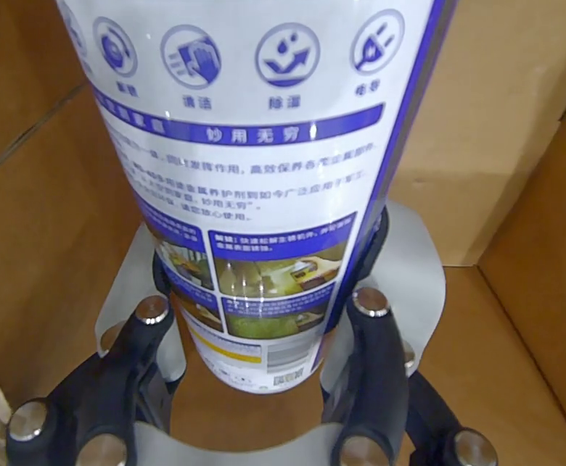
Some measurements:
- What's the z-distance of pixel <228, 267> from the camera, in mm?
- 73 millimeters
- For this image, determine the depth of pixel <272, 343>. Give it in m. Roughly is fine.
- 0.10 meters
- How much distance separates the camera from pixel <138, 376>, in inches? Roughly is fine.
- 3 inches
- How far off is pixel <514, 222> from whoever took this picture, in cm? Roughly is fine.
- 23 centimeters
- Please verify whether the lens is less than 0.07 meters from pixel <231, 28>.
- Yes
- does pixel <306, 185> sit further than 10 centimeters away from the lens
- No
